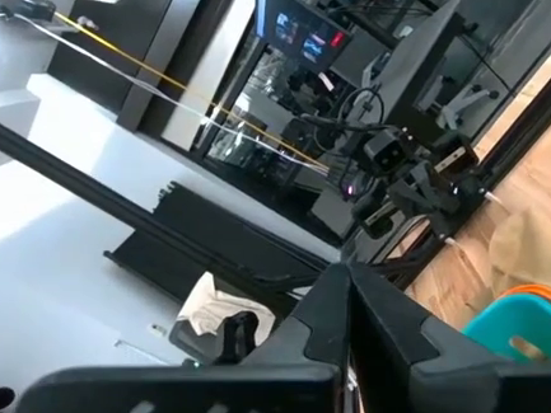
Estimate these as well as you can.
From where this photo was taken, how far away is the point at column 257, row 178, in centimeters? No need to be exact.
446 cm
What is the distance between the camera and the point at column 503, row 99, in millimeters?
2828 mm
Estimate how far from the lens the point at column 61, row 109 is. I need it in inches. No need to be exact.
156 in
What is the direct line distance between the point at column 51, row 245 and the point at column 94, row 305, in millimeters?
602 mm
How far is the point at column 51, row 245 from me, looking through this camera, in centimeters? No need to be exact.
336 cm
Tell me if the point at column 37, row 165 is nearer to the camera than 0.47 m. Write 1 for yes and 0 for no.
0
